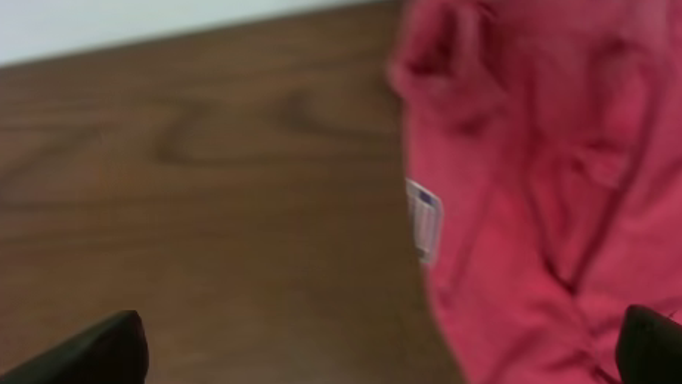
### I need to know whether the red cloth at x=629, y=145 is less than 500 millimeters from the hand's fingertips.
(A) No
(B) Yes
(B)

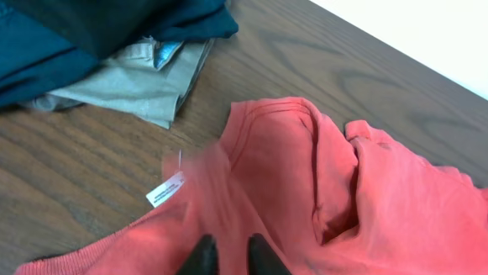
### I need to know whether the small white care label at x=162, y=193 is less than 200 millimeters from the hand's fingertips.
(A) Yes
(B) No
(A)

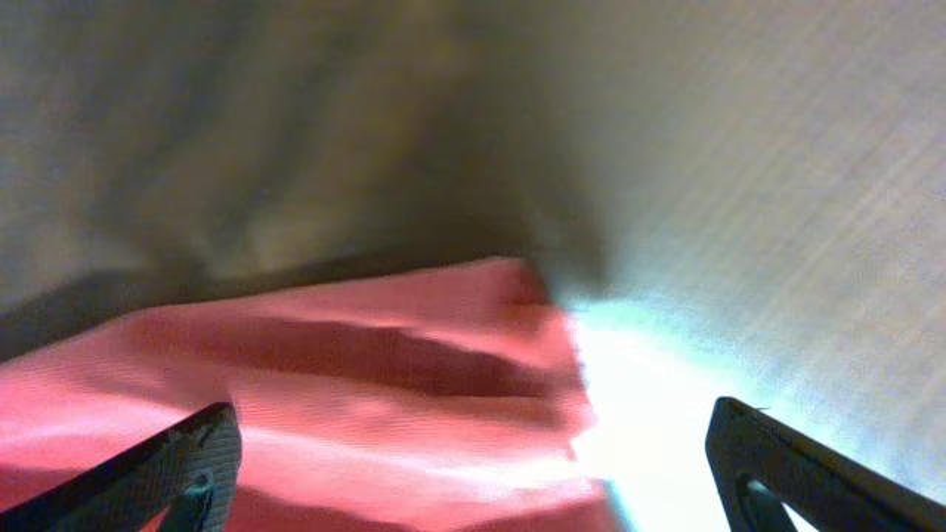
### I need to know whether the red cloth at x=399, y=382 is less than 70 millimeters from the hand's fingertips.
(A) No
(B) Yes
(B)

